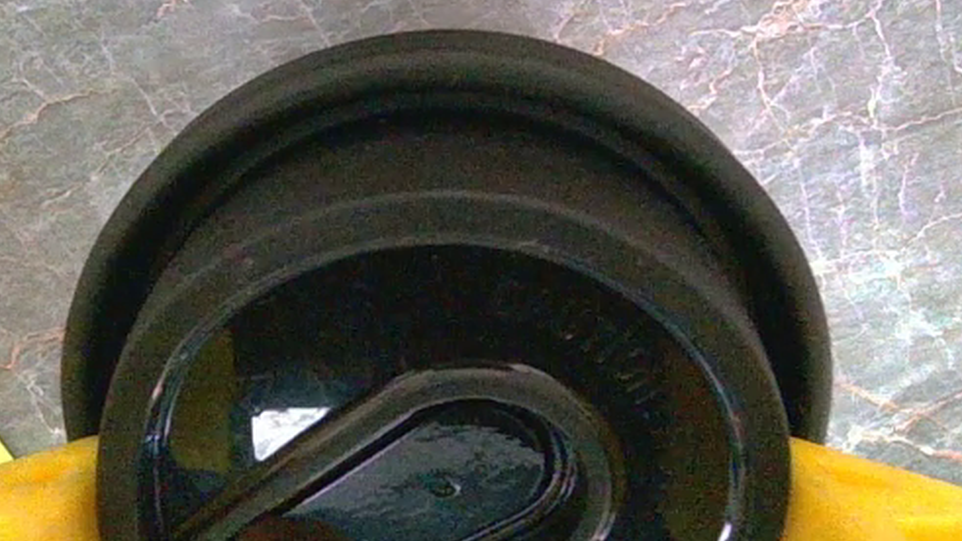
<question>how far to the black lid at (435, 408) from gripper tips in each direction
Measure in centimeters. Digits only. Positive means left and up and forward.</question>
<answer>[+0.1, +1.4, -0.4]</answer>
